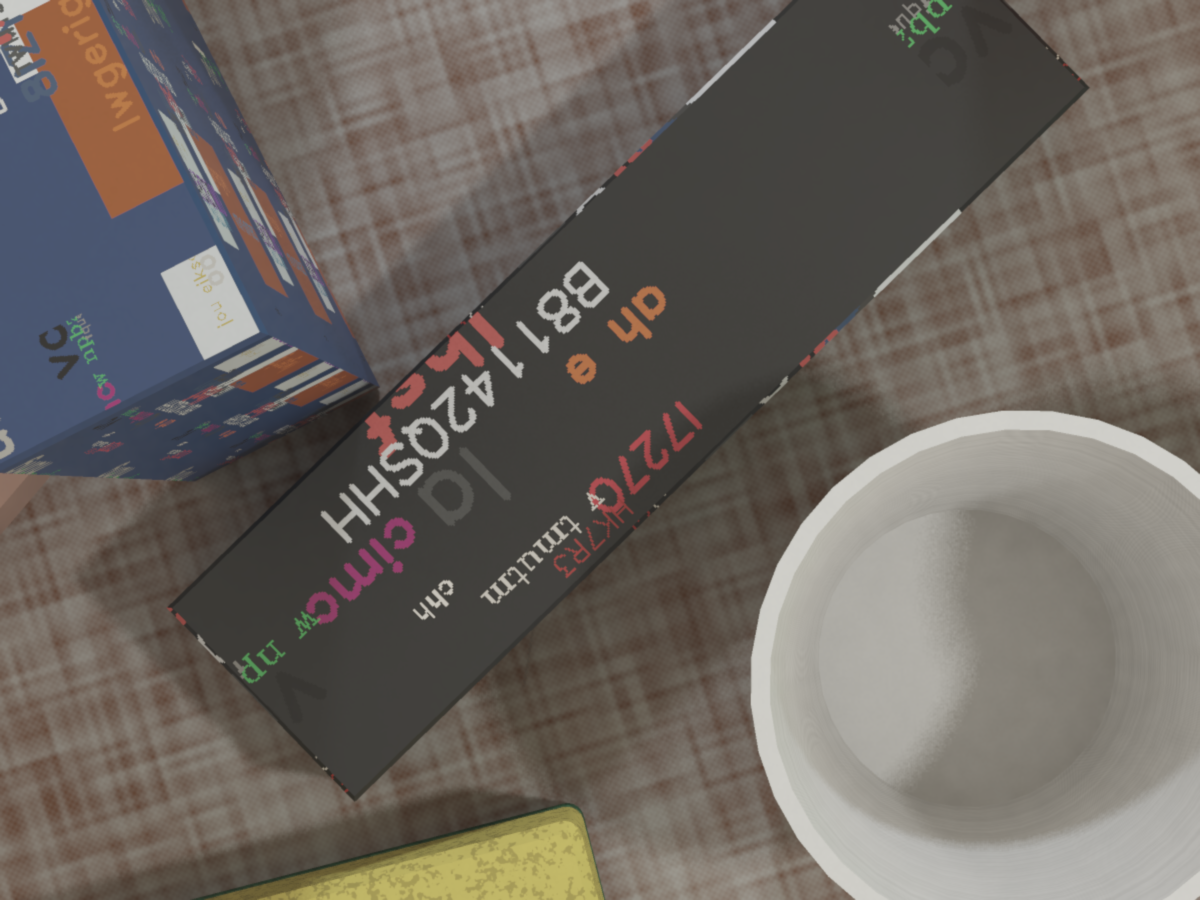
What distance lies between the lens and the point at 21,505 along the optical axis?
1.834 ft

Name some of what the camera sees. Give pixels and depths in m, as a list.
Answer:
- cup (992,667): 0.557 m

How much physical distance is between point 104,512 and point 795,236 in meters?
0.141

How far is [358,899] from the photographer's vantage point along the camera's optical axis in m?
0.527

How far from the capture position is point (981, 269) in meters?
0.563

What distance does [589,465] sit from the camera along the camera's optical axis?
1.731 ft

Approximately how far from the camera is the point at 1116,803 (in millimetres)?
525

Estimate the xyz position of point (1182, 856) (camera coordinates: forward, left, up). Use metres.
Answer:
(0.487, -0.094, -0.066)

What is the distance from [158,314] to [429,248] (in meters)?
0.183

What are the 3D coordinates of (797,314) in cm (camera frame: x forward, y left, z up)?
(52.8, -3.5, 2.4)

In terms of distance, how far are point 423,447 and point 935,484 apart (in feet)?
0.294

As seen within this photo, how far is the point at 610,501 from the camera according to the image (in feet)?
1.730

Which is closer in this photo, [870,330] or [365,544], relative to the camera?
[365,544]

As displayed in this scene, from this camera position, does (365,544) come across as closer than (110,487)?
Yes

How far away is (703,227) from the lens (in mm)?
528

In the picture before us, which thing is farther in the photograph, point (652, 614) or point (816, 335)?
point (652, 614)

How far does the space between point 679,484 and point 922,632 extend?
0.061 metres

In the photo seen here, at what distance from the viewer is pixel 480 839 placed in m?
0.533
